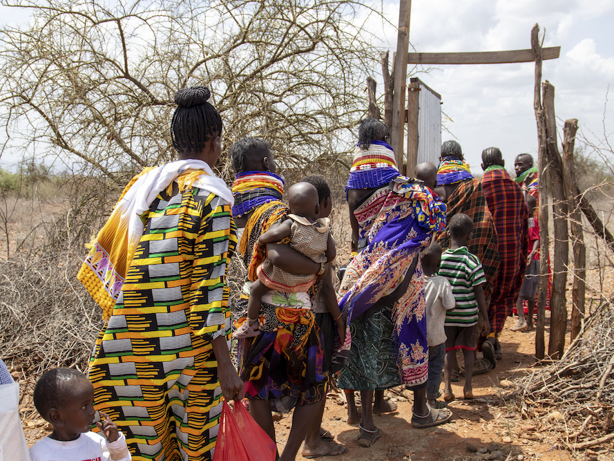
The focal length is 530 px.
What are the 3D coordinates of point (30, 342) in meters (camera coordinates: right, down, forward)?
(-2.42, 0.98, 4.54)

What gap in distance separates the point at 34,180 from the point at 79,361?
405cm

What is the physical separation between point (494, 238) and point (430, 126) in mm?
1441

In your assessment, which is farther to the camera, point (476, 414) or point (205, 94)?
point (476, 414)

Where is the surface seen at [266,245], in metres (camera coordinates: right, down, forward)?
(-0.21, 0.08, 2.76)

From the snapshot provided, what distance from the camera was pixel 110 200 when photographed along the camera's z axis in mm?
6260

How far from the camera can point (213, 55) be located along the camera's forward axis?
6275mm

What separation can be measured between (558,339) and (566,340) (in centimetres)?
82

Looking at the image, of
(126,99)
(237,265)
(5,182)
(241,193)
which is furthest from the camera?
(5,182)

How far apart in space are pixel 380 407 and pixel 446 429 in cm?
50

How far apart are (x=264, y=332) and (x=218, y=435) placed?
0.74 meters

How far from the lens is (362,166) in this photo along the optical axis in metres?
3.55

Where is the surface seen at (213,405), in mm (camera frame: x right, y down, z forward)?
(-381, 713, 2139)

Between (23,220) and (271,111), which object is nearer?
(271,111)

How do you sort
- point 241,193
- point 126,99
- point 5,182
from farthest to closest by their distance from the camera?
1. point 5,182
2. point 126,99
3. point 241,193

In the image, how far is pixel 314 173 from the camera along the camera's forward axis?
6673mm

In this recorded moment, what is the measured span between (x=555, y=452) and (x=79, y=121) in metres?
5.63

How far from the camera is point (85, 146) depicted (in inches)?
241

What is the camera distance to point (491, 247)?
193 inches

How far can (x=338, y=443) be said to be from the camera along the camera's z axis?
351cm

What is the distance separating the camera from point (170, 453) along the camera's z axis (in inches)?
86.6

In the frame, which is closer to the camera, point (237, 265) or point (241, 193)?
point (241, 193)

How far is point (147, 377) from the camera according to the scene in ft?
6.57
